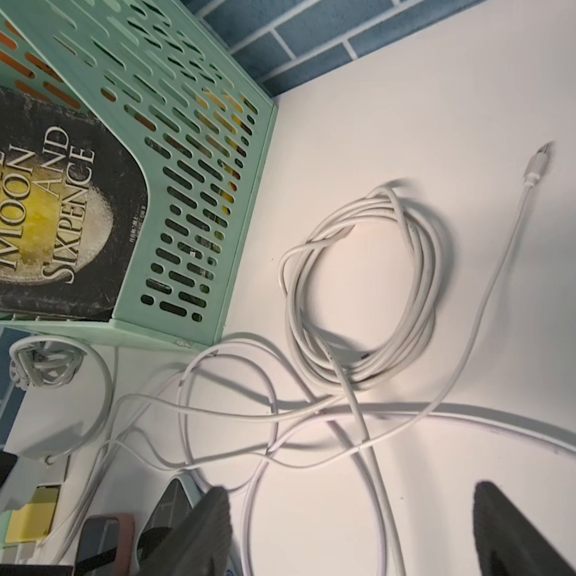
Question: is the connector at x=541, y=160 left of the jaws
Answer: no

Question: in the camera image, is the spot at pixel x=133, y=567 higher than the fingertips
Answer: no

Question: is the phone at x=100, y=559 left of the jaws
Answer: yes

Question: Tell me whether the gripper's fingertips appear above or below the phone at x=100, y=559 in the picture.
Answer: above

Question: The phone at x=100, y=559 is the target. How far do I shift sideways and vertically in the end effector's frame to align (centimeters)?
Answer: left 18.4 cm; down 20.5 cm

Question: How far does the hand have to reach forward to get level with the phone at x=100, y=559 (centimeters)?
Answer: 9.4 cm

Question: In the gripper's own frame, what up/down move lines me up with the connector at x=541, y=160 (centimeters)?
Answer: up 5.7 cm

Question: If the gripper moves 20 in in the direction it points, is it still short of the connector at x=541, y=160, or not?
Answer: no

